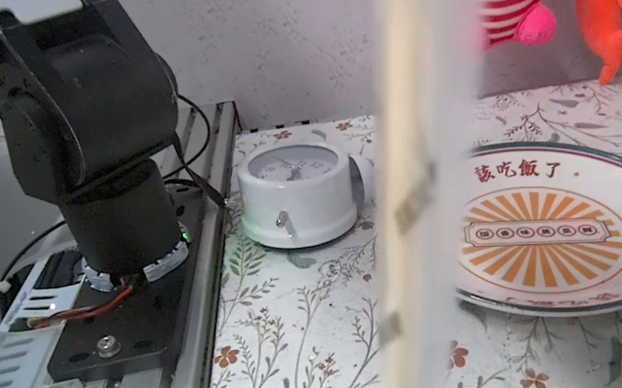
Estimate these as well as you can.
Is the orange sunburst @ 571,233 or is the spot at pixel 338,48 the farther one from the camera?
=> spot at pixel 338,48
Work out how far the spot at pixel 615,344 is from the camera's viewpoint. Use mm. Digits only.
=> 256
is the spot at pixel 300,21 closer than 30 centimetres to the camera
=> no
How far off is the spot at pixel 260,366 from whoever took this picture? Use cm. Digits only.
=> 29.5
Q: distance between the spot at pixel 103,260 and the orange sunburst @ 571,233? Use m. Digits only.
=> 0.311
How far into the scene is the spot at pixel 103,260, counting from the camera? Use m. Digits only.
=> 0.360
